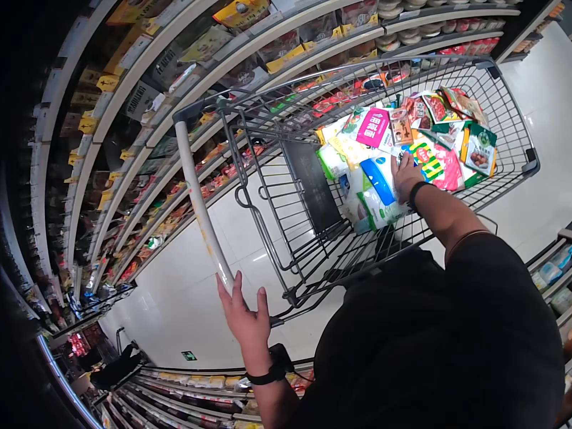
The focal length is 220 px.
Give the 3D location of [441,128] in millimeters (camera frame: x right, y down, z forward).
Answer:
(448, -271, 496)

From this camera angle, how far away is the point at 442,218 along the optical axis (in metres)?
0.283

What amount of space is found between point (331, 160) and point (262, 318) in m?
0.525

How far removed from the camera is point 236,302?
15.04 inches

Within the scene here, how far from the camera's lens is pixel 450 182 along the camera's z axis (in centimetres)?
52.6

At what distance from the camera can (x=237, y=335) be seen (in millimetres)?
361

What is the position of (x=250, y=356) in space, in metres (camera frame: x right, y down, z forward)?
(-0.081, 0.262, 0.348)

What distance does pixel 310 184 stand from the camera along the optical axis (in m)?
0.586

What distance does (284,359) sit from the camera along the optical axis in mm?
397

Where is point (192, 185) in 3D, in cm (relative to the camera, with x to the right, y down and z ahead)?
(-19.3, -5.9, 41.4)

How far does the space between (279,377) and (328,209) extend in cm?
45.5

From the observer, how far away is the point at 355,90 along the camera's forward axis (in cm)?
97.8

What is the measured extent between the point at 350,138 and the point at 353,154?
0.054 meters

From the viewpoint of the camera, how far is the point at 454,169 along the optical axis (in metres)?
0.516

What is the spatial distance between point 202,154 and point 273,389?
1042 mm

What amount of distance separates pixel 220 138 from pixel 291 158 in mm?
610

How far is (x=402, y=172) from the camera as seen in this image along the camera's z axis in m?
0.517

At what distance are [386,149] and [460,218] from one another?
39.1 centimetres
